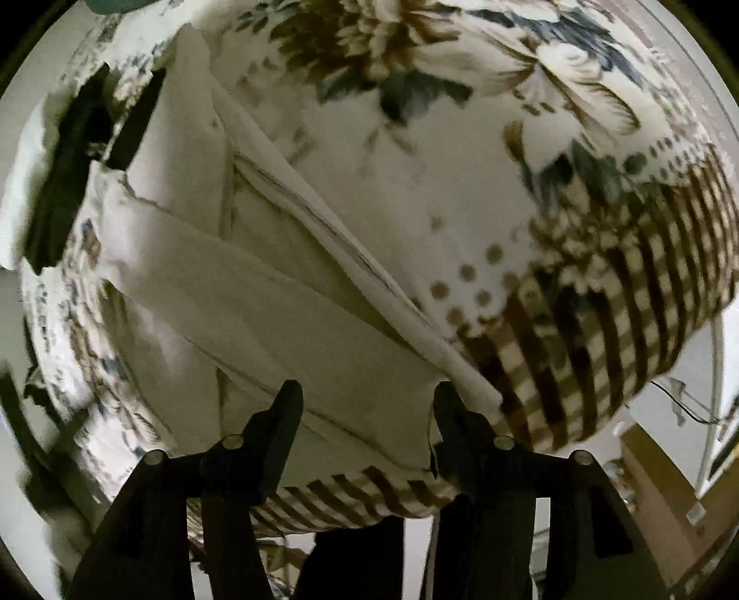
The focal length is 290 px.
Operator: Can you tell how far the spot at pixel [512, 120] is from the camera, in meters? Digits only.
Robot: 0.136
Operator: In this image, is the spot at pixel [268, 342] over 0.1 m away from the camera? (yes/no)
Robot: yes
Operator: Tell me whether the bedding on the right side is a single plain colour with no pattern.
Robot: No, it has a pattern of flowers, dots and checks.
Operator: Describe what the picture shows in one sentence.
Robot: Black gripper jaws are at a light beige piece of cloth lying on a bed covered with floral and brown-checked bedding.
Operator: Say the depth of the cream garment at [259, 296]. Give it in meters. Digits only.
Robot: 0.191
